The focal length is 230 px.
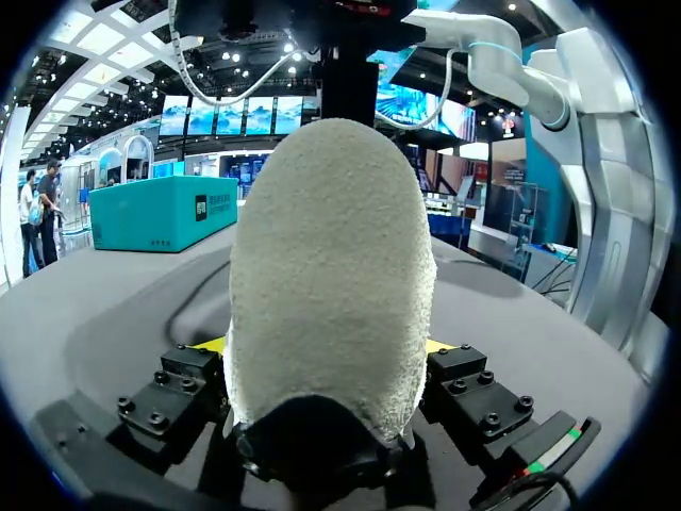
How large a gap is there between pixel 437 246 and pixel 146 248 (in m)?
0.643

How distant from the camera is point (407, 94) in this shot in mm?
2278

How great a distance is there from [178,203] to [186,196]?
0.034m

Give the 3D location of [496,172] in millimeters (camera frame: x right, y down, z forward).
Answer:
(2866, -1446, 3008)

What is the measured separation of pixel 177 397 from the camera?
1.73 inches

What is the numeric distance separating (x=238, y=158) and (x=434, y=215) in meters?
4.272

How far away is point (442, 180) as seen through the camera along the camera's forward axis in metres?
2.382

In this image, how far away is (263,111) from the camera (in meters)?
4.182

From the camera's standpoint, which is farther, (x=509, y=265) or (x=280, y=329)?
(x=509, y=265)

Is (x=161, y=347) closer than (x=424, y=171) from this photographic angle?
Yes

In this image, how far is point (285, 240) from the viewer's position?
59 mm

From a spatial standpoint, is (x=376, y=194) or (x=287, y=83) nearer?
(x=376, y=194)

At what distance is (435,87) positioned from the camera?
3.092 m

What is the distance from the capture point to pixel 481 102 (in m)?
2.801

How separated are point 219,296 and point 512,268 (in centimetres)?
269.1

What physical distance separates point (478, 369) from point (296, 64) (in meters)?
5.816

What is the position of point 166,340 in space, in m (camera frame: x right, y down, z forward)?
(-0.135, 0.068, 0.135)

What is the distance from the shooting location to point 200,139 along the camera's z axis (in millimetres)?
4008

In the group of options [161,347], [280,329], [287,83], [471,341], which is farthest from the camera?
[287,83]

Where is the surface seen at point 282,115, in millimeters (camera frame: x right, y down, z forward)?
(-1156, -3168, 4319)

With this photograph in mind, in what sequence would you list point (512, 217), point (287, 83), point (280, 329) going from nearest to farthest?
point (280, 329) → point (512, 217) → point (287, 83)

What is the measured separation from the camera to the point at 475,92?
2.746 meters

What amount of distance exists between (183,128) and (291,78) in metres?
2.771
